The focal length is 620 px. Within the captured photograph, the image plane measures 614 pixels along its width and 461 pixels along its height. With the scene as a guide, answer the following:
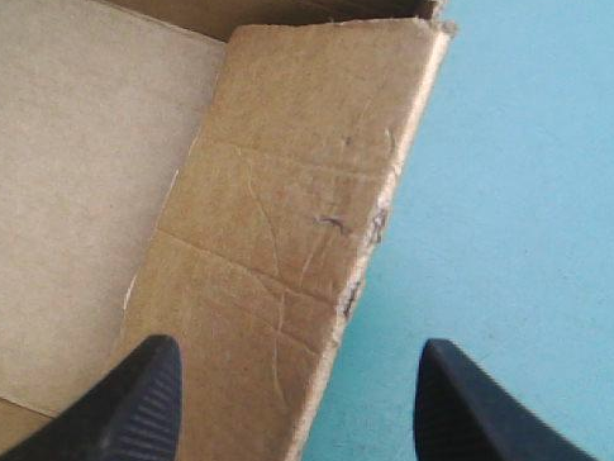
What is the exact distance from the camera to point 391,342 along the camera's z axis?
0.277 meters

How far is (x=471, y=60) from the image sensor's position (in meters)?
0.278

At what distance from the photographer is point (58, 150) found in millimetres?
273

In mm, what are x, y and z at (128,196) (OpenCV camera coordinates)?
(-78, -15, 273)

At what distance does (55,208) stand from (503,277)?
198 millimetres

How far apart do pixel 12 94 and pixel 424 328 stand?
0.209 metres

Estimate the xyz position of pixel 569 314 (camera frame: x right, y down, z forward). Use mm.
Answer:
(113, 36, 276)

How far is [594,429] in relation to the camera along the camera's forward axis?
274 mm

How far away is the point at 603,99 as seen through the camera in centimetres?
27.7

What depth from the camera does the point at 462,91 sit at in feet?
0.911

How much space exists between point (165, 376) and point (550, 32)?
0.794 feet

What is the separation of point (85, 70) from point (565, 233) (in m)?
0.222

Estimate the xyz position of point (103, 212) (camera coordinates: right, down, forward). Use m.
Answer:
(-0.089, -0.008, 0.272)

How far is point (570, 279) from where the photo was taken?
0.276 meters

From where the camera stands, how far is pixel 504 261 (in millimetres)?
276

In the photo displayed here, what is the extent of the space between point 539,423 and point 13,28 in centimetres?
27.2

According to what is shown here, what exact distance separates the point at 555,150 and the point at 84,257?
0.692ft

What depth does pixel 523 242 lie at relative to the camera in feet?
0.907
